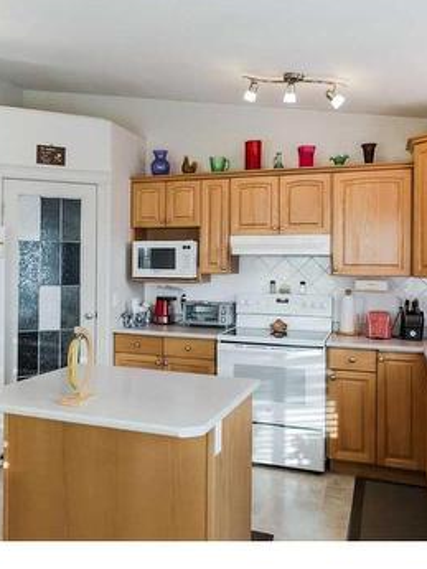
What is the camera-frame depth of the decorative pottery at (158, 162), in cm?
468.0
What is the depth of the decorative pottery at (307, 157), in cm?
423.4
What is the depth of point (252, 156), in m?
4.402
